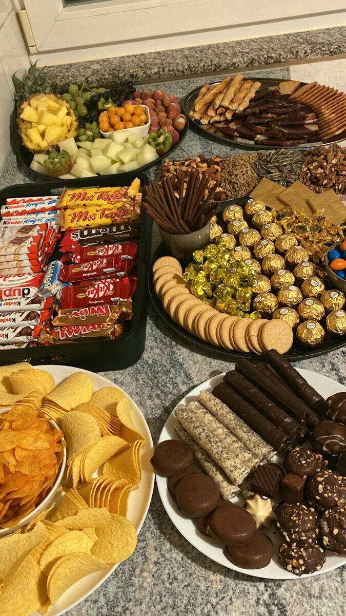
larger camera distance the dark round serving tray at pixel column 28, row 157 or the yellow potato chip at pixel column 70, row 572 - The dark round serving tray
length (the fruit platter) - 30.4 cm
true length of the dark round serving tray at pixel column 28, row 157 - 29.6 cm
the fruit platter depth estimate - 121.4 cm
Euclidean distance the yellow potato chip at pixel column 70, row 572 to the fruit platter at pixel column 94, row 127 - 82.0 cm
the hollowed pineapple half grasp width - 10.4 cm
